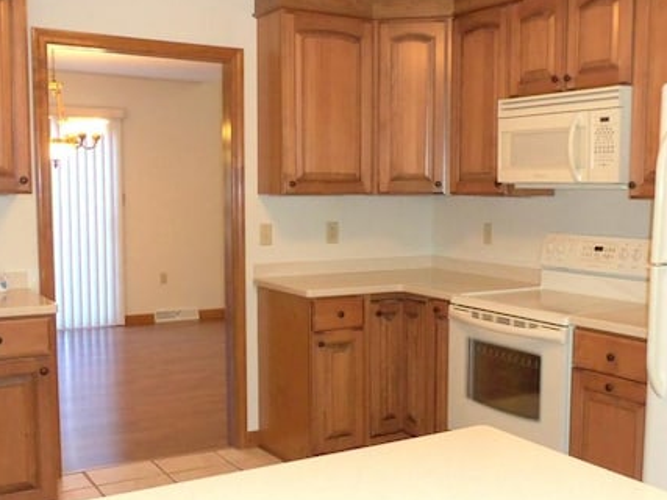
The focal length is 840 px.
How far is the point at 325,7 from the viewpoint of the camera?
13.5ft

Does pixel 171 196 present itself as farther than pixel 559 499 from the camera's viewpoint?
Yes

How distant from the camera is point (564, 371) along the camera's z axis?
3083mm

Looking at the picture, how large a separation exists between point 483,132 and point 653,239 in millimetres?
1610

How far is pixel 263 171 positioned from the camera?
4320 millimetres

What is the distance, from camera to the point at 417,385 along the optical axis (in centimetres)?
407

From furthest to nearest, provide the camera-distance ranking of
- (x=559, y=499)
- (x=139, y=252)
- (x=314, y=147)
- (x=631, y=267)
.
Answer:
(x=139, y=252)
(x=314, y=147)
(x=631, y=267)
(x=559, y=499)

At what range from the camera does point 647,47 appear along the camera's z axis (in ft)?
10.3

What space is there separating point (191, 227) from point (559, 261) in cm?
546

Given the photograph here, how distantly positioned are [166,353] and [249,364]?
9.16 ft

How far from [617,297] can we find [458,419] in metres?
0.88

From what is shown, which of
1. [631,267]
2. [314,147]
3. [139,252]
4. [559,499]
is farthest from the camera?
[139,252]

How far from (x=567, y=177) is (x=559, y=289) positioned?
0.68 metres

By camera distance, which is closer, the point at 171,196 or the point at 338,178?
the point at 338,178

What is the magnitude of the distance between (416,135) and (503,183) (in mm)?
606

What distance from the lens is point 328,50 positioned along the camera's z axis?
416 cm

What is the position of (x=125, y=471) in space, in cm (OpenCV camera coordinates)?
(-101, 108, 413)

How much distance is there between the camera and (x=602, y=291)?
143 inches

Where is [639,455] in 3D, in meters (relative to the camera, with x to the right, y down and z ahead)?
(1.06, 0.71, 2.82)

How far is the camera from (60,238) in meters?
8.19

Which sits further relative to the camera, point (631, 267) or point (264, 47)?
point (264, 47)

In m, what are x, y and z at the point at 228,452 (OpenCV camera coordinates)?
(-0.54, 1.05, 4.37)

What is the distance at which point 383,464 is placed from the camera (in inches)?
56.3
